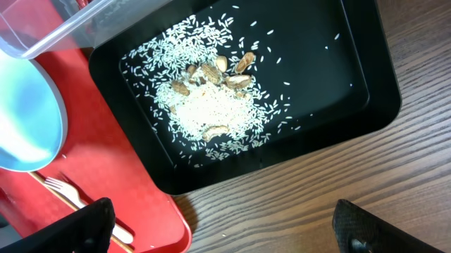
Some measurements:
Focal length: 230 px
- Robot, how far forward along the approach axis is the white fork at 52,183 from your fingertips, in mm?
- 201 millimetres
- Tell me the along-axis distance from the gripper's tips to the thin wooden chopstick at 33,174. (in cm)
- 20.7 centimetres
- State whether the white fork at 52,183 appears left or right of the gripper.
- left
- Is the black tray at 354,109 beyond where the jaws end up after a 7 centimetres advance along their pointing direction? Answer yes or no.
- yes
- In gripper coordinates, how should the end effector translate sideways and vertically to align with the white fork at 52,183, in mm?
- left: 259 millimetres and down: 150 millimetres
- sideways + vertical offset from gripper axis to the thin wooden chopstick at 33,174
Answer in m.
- left: 0.289 metres and down: 0.138 metres
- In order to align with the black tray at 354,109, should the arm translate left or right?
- right
